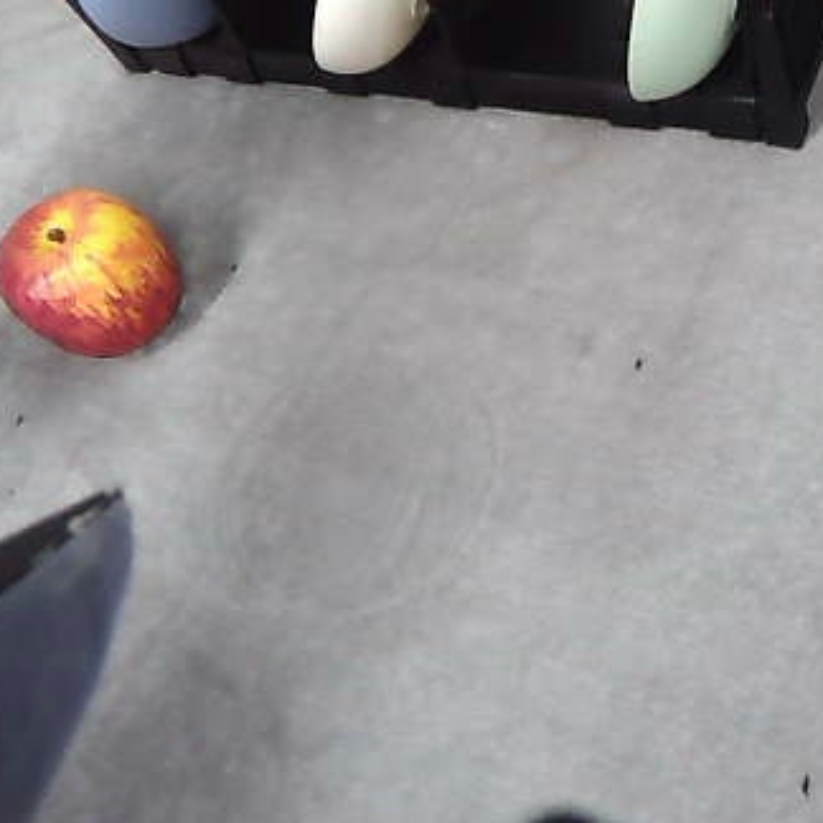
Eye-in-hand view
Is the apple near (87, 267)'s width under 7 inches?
Yes.

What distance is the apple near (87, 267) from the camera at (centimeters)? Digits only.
49.4

